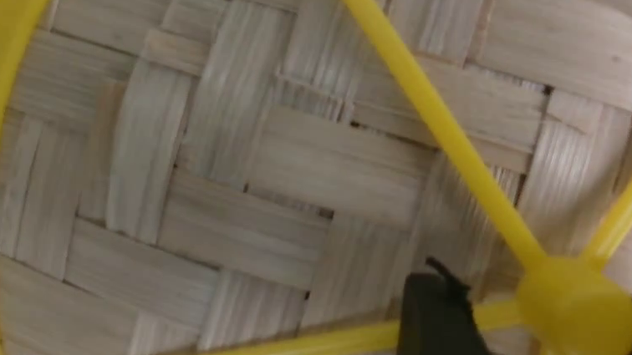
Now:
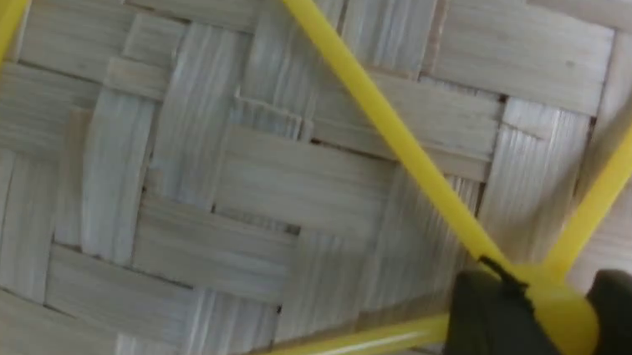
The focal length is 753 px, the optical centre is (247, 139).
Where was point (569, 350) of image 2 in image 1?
on the gripper
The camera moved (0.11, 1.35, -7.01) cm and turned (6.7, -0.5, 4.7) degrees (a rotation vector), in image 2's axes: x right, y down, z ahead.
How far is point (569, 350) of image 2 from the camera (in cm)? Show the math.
In image 1: it moves with the camera, so can't triangulate
Estimated depth ≈ 11.0 cm
